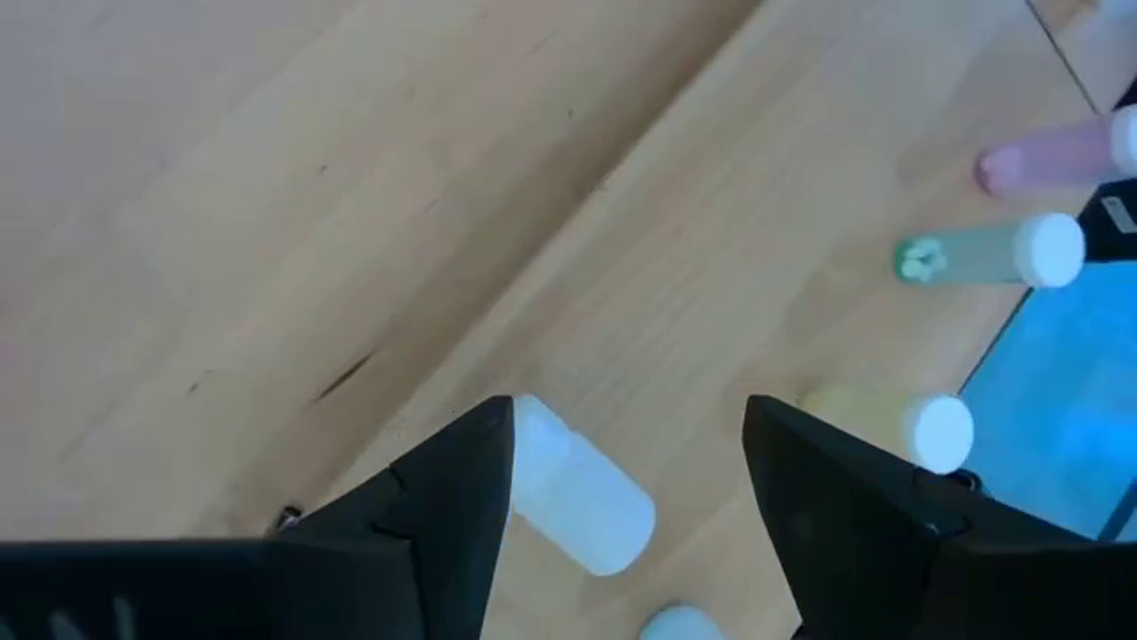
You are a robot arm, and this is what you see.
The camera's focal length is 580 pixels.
The scene depth at the cap seen at (1049, 237) is 20.4 cm.
The physical width of the cap seen at (1049, 237) comes out to 2.6 cm.
The image puts the white bottle seen at (581, 504) at a depth of 19.2 cm.
